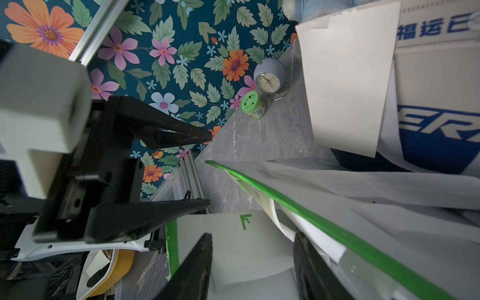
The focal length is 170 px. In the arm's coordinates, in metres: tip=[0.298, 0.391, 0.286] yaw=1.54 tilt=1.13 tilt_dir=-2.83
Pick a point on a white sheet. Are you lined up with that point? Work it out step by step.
White sheet: at (246, 249)
Spot straight below the gripper: (340, 253)
Error right in the picture: about -0.063 m
Error up in the picture: about 0.000 m
Picture right, in the arm's axes = (cos(yaw), sin(yaw)) = (cos(1.54), sin(1.54)) = (0.031, 1.000)
Picture up, in the arm's axes = (-sin(yaw), cos(yaw)) = (-1.000, 0.031)
Move = error right * picture right + error up * picture up = -0.063 * (0.031, 1.000) + 0.000 * (-1.000, 0.031) = (-0.002, -0.063) m
Target = tip + move = (0.298, 0.391) + (-0.002, -0.063) = (0.296, 0.328) m
Distance to move = sqrt((-0.002)^2 + (-0.063)^2) = 0.063 m
Lined up (within 0.02 m)? 0.063 >= 0.02, so no
